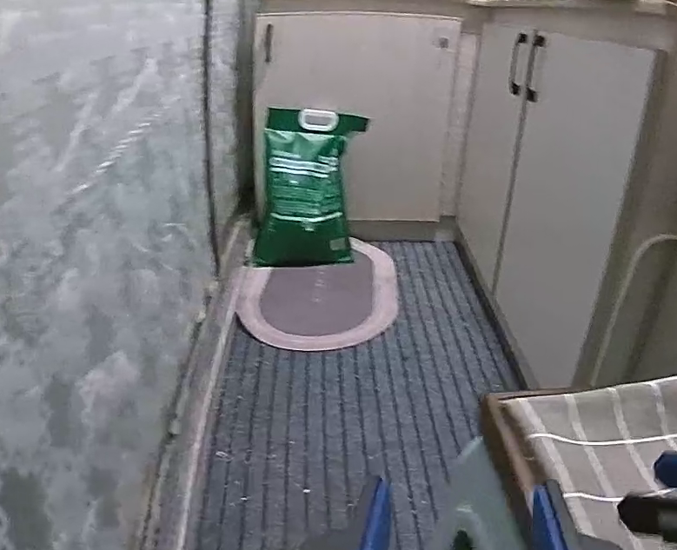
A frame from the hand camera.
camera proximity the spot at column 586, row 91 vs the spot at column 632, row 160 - the spot at column 632, row 160
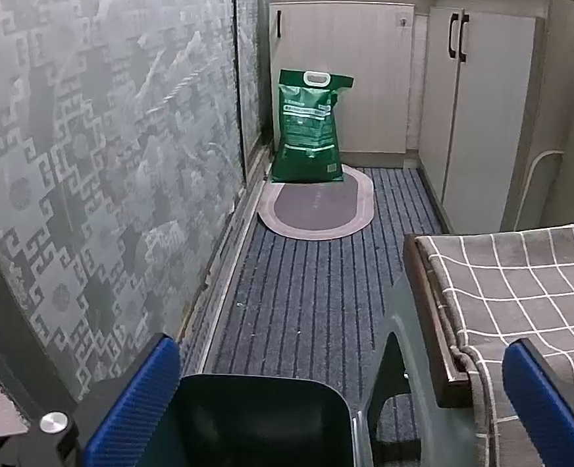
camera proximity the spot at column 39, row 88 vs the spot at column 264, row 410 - the spot at column 39, row 88
